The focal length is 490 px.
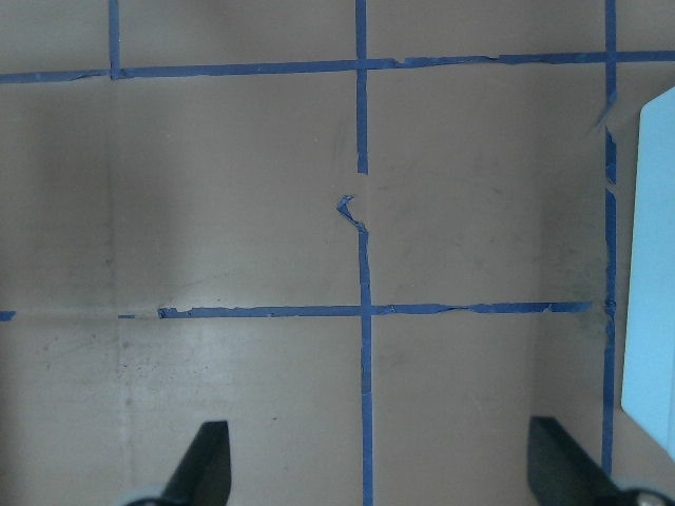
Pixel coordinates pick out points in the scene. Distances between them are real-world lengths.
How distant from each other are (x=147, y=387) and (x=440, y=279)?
31.6cm

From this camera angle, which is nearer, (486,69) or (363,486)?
(486,69)

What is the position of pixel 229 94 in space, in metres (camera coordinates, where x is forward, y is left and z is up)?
(0.475, 0.112, 0.152)

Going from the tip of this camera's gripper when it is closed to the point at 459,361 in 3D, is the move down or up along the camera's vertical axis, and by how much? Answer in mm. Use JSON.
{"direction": "down", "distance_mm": 50}

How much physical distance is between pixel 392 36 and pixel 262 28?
0.126 metres

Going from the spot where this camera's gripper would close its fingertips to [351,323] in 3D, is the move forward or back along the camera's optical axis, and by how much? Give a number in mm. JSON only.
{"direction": "forward", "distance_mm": 325}

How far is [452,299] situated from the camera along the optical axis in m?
0.479

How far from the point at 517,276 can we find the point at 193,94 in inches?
14.27

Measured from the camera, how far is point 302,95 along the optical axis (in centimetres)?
47.2

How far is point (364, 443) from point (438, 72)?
373 mm

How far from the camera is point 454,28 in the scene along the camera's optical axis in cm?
46.2

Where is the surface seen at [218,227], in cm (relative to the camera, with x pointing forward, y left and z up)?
(48.4, 12.4, 2.2)

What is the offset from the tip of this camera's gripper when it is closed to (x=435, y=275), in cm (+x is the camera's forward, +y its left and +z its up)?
(31.8, -7.9, 3.5)

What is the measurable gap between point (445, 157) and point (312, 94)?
142 mm

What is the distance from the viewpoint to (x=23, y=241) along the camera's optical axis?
1.619 feet

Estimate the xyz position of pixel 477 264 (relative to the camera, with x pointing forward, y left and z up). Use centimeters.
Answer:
(47.5, -13.0, -1.4)

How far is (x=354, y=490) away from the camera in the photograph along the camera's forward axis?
495 millimetres

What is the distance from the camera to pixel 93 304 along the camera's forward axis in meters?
0.494

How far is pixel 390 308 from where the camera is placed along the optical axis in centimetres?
48.2

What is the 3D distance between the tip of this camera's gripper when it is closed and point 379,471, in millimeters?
373

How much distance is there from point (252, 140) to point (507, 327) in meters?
0.310

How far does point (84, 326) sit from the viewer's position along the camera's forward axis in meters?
0.496

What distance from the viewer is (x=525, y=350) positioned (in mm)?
479
